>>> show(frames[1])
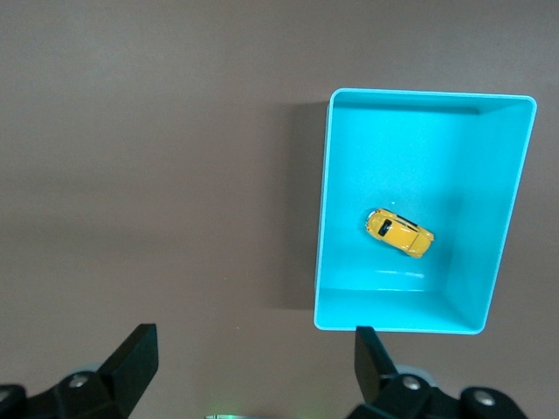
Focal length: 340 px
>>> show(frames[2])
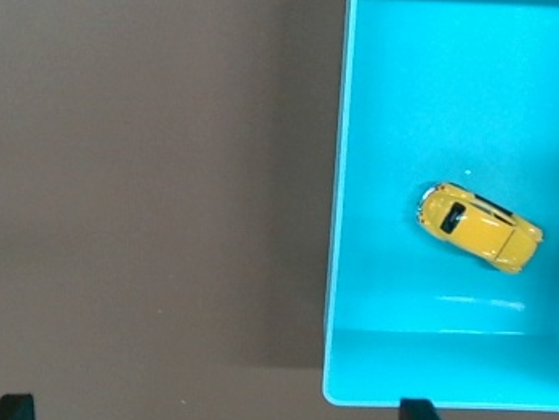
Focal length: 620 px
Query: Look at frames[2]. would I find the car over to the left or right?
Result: Right
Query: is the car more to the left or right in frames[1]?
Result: Right
